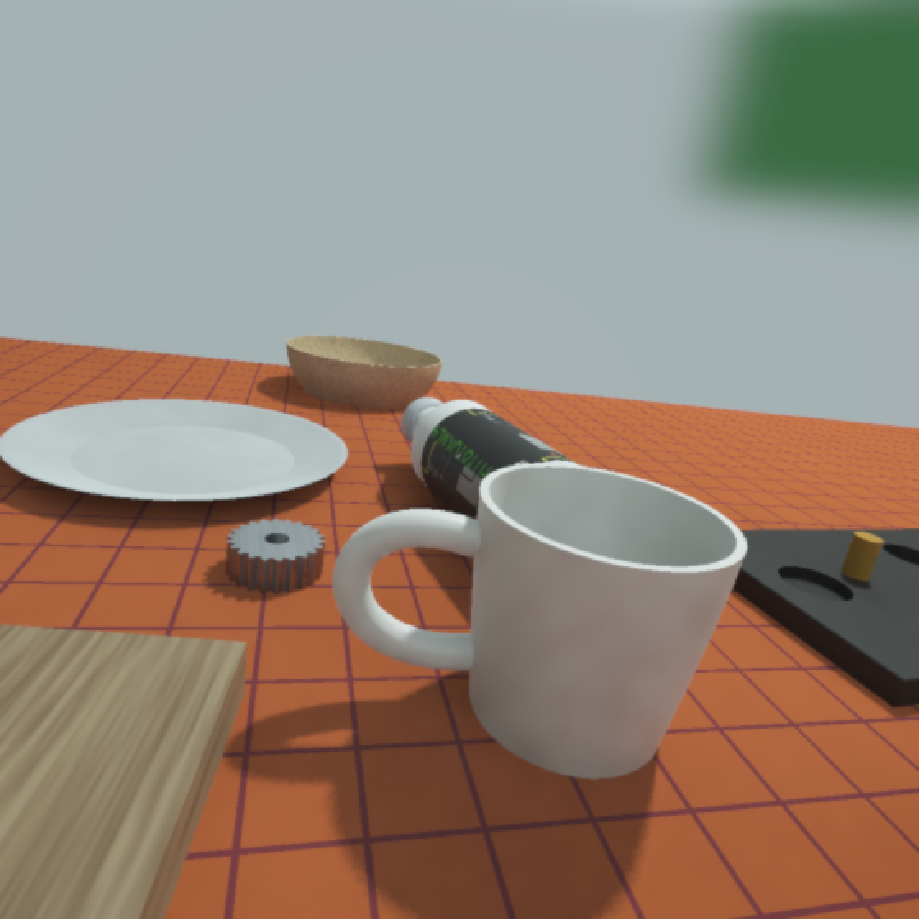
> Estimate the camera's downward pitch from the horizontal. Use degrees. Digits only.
18
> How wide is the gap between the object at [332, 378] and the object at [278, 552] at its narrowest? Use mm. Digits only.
234
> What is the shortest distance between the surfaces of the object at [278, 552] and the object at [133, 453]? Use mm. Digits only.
27
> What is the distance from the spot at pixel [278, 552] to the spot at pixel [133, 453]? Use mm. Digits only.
146
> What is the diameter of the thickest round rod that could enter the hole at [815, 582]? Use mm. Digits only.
30
